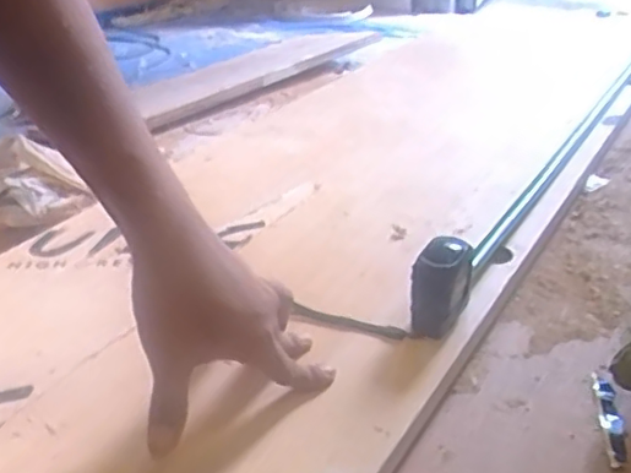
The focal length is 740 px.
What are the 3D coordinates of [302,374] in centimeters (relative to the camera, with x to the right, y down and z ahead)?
(-0.9, 9.7, 51.5)

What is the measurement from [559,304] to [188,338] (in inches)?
14.25

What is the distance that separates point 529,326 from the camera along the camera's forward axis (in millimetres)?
620

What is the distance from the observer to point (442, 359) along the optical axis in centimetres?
53.3

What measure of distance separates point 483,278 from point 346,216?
7.52 inches

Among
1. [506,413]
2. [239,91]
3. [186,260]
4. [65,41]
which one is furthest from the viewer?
[239,91]

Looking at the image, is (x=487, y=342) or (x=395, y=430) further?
(x=487, y=342)

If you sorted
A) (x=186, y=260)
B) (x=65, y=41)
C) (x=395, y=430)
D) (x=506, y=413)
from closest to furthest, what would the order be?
(x=65, y=41), (x=186, y=260), (x=395, y=430), (x=506, y=413)

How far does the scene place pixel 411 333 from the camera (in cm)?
57.1

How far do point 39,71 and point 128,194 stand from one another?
0.075m

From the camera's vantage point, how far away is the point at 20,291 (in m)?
0.656

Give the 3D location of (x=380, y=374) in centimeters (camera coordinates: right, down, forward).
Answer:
(4.7, 10.0, 53.1)

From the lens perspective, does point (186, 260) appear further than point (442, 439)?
No

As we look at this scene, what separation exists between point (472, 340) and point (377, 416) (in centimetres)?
11.8

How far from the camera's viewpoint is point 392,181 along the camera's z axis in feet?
2.725

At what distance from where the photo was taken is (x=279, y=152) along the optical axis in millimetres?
914

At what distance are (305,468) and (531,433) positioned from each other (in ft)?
0.558

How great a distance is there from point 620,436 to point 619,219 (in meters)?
0.327

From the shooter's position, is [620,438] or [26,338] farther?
[26,338]

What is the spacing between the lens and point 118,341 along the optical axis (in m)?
0.562

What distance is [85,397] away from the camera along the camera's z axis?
0.511 m

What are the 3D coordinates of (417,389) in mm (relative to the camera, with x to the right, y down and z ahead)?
(71, 106, 509)

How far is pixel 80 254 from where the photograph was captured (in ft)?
2.305
